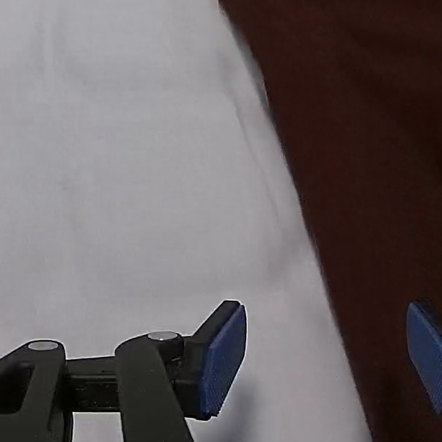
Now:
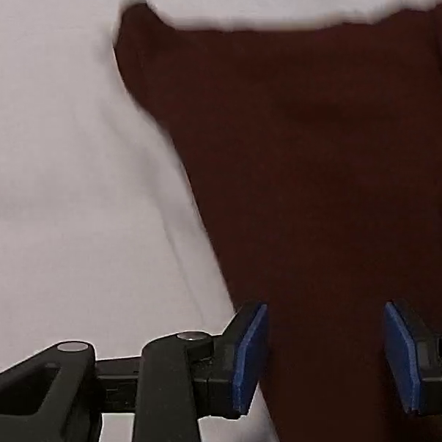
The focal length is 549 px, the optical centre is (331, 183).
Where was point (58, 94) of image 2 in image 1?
out of view
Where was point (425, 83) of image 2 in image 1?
out of view
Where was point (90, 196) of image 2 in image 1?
[173, 87]
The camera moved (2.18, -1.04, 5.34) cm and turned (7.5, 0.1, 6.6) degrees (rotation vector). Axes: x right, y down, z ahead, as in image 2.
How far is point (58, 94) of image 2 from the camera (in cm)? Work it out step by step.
Same point in image 1: out of view, so can't triangulate
Depth ≈ 27.5 cm
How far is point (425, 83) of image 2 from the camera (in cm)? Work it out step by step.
Same point in image 1: out of view, so can't triangulate
Depth ≈ 30.9 cm
